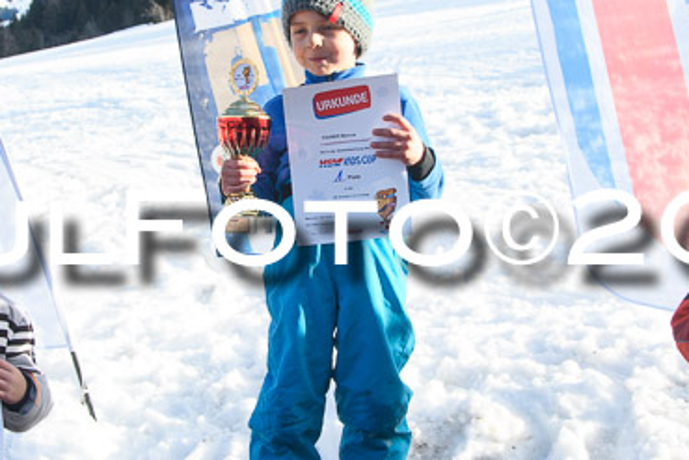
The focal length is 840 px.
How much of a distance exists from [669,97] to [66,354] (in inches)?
145

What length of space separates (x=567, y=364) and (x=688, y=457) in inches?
34.3

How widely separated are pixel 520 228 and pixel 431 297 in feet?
4.35

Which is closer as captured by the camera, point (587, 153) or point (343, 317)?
point (343, 317)

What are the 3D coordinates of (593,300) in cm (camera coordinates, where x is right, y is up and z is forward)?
(148, -42, 509)

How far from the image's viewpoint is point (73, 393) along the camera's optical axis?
4.71 m

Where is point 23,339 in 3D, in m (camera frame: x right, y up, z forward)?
(-0.96, -0.33, 2.50)

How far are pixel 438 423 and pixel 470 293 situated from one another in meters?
1.47

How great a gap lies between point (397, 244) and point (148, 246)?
419cm

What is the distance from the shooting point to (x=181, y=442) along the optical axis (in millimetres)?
4206

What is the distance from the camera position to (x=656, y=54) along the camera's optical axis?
339 cm

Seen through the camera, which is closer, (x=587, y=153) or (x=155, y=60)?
(x=587, y=153)

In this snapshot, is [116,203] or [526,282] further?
[116,203]

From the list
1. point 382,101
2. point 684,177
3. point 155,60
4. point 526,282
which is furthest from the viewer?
point 155,60

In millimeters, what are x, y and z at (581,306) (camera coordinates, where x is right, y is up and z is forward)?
(1394, -446, 5035)

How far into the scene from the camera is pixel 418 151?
8.28ft

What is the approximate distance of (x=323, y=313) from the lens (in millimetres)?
2618

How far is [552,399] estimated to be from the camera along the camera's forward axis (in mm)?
4091

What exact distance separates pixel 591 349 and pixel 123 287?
325cm

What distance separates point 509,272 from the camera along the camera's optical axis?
570 centimetres

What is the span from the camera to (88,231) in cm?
691

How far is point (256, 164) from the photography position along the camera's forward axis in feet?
8.50

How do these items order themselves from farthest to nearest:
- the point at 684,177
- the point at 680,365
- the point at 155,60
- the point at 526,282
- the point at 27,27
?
the point at 27,27, the point at 155,60, the point at 526,282, the point at 680,365, the point at 684,177
